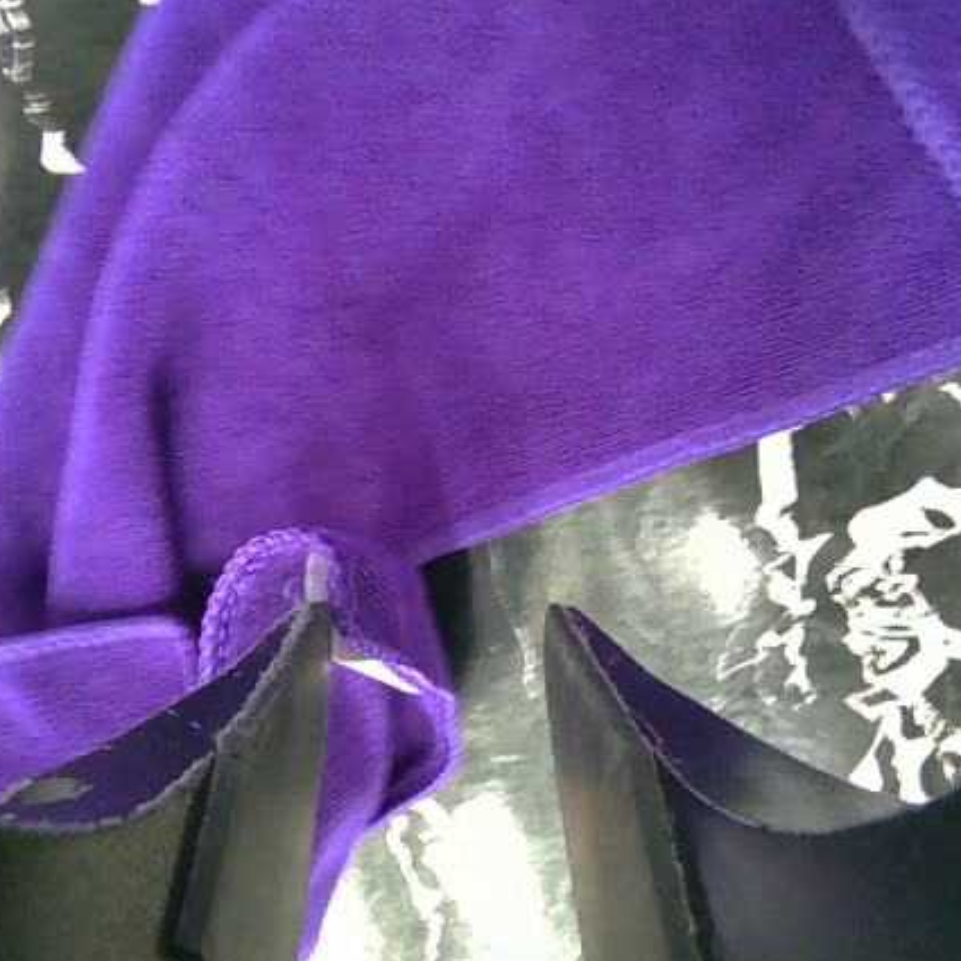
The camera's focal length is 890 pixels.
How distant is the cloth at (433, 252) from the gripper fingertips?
~0.073 m
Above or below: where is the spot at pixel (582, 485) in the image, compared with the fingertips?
above
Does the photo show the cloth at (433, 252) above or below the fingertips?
above
